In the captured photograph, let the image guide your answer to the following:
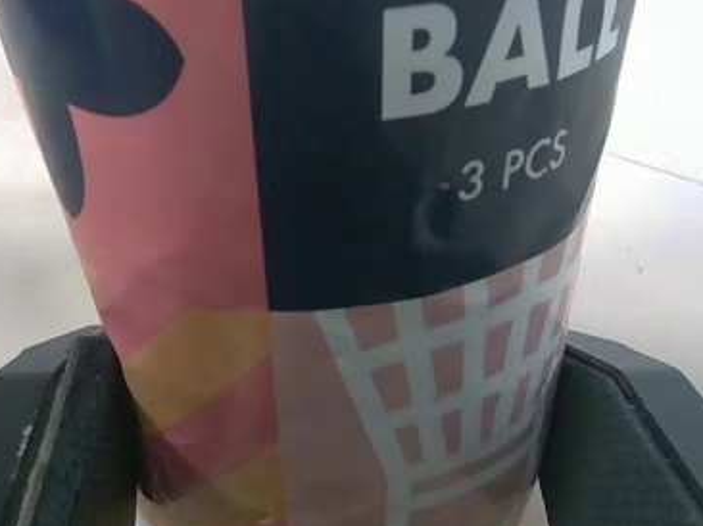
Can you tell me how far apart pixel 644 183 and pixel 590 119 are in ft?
0.461

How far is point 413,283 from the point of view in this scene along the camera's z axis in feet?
0.209

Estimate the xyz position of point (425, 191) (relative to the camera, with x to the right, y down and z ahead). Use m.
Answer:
(0.006, -0.006, 0.060)

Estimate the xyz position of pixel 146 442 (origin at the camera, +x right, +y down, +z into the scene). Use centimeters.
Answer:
(-2.3, 2.0, 8.1)

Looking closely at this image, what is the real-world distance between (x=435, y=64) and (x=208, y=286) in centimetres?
2.5

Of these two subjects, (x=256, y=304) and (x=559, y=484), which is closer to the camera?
(x=256, y=304)

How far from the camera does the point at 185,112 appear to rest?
5.6 centimetres

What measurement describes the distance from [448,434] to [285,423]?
1.6 centimetres

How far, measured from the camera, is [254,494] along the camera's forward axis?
0.076 metres

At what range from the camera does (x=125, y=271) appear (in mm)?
65

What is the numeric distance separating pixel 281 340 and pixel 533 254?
0.023 meters

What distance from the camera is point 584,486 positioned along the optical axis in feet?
0.272

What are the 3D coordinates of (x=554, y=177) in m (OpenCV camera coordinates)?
(0.017, -0.007, 0.066)

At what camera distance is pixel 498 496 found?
8.4 centimetres

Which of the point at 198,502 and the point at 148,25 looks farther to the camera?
the point at 198,502

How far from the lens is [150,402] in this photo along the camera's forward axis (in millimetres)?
74

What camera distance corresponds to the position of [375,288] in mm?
63

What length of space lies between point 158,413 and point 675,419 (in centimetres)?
4.9

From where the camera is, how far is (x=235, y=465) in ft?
0.244
